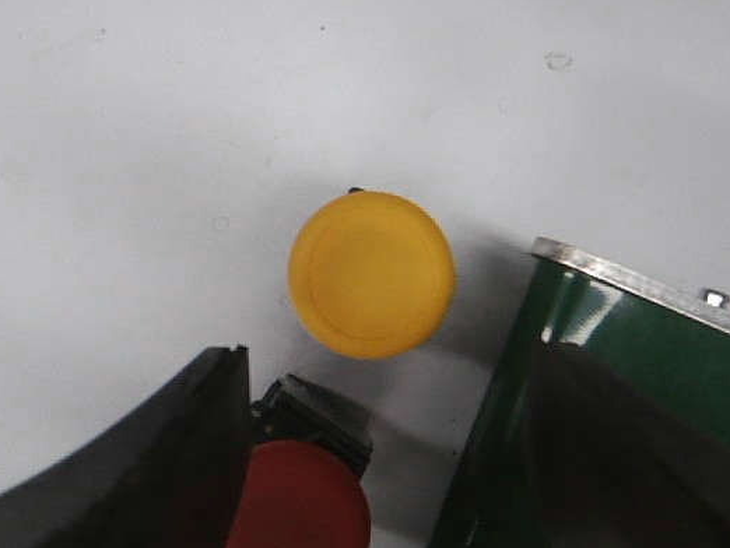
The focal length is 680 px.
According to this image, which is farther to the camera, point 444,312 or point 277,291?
point 277,291

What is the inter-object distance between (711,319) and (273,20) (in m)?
0.161

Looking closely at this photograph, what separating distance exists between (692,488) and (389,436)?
0.164 m

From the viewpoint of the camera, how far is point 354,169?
22.9 cm

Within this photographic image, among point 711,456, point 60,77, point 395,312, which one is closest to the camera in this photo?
point 711,456

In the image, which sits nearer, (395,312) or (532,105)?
(395,312)

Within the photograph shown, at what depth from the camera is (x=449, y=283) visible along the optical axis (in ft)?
0.519

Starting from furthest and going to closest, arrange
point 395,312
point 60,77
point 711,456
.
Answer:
point 60,77 > point 395,312 > point 711,456

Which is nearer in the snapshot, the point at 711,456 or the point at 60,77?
the point at 711,456

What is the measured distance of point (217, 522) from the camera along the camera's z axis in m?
0.102

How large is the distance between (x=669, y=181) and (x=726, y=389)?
93mm

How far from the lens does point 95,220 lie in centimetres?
22.7

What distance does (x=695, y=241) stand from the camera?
9.20 inches

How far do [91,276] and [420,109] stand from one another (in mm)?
121

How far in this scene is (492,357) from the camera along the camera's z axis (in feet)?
0.765

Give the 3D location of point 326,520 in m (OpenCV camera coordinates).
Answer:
(-0.008, 0.054, 0.157)

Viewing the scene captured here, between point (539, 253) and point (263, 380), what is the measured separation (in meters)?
0.105

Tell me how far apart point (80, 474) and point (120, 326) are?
6.17 inches

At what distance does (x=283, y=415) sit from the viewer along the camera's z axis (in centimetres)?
19.5

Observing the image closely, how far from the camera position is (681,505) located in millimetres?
74

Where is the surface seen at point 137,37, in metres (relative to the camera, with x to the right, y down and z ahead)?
(-0.075, -0.078, 0.225)

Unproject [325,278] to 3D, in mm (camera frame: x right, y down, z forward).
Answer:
(-9, 1, 156)

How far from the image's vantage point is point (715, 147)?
0.233m
